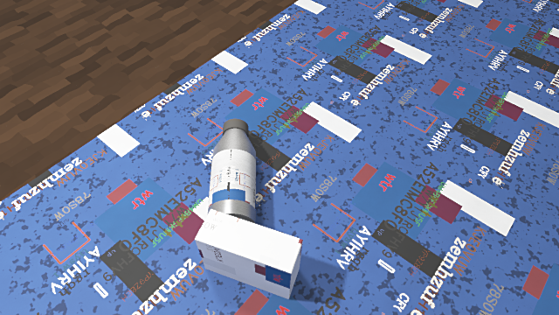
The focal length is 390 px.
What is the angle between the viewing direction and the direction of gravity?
37 degrees
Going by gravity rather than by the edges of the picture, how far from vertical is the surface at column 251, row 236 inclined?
90 degrees
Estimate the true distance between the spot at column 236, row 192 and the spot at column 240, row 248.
7 cm
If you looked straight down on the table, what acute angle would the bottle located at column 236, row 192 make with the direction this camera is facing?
3 degrees
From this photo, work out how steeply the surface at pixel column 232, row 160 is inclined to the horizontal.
2 degrees
